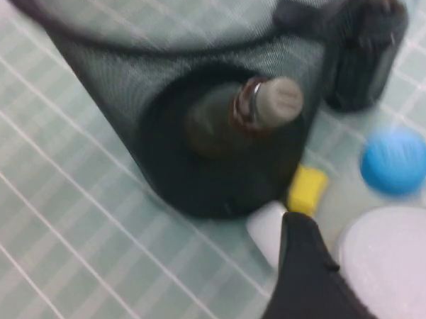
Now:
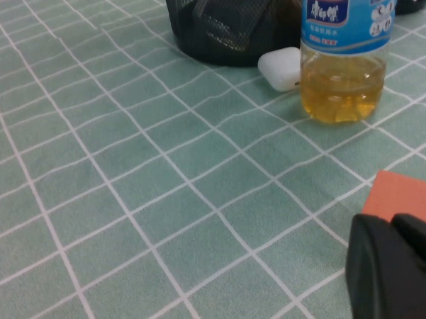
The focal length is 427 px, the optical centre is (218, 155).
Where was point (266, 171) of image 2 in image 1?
out of view
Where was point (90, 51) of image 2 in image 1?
[56, 203]
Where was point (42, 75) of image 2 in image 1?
[18, 254]
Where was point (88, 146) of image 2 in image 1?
out of view
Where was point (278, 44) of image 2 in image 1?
[261, 202]
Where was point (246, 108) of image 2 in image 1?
[247, 288]
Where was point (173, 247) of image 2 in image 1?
out of view
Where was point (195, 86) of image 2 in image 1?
[189, 257]
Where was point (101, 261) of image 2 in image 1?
out of view
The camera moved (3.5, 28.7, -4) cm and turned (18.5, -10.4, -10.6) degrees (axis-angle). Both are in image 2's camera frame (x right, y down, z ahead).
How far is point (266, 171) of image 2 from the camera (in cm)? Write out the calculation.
Match in image 1: out of view, so can't triangulate
Depth by eye: about 30.4 cm
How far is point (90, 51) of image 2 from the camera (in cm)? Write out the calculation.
Match in image 1: (56, 203)
Lens distortion: small
With the camera's turn undone = (56, 203) rotated by (-18.5, 10.4, 10.6) degrees = (112, 320)
Shift in y = 320 - 51 = 269 px
Pixels from centre = 320 - 155 = 165 px
Depth = (focal length * move down - pixels from centre * move ahead) / shift = (427 * 28.7 - 165 * (-4)) / 269 = (12254.9 - (-660)) / 269 = 12914.9 / 269 = 48.0 cm
